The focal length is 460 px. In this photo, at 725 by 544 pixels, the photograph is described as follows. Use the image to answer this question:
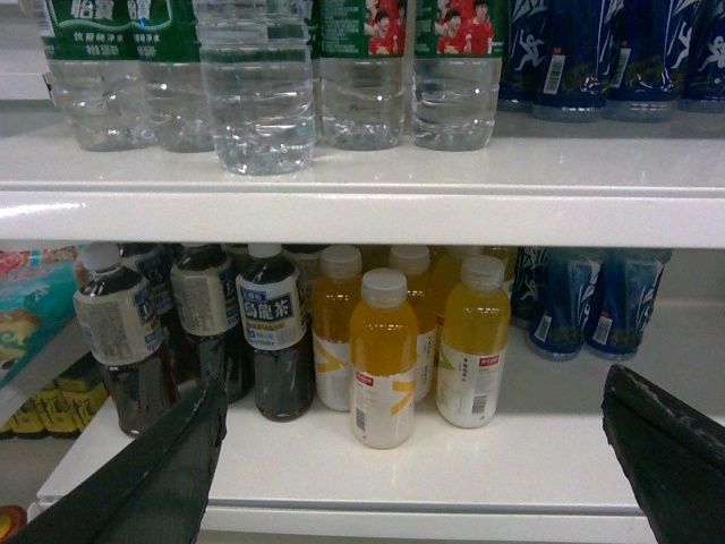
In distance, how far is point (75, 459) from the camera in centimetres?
44.9

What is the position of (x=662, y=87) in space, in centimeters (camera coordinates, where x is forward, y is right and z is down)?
(42.7, 27.6, -18.4)

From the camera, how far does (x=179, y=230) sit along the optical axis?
0.264 metres

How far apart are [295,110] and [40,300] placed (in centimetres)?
44.8

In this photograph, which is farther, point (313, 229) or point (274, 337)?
point (274, 337)

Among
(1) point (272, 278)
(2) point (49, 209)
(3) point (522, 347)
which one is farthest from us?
(3) point (522, 347)

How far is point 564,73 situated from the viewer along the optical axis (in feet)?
1.404

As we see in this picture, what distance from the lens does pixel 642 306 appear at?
55.0 centimetres

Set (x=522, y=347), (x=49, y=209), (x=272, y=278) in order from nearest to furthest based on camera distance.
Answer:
(x=49, y=209) → (x=272, y=278) → (x=522, y=347)

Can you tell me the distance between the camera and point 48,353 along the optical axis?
514 millimetres

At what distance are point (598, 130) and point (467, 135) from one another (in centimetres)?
16.0

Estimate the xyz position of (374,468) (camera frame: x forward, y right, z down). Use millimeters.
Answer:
(440, 3, 183)

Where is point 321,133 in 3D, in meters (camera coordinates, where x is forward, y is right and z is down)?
(0.349, -0.039, -0.115)

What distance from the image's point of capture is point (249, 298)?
16.31 inches

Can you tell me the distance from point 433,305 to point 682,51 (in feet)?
1.080

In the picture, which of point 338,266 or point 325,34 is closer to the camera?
point 325,34

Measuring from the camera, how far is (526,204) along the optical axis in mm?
258

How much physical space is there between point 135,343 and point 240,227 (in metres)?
0.231

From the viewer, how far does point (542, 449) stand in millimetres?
461

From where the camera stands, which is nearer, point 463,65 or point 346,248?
point 463,65

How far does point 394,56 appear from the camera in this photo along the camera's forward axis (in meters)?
0.308

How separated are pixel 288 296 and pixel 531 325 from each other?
13.51 inches

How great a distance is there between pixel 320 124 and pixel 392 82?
64 millimetres
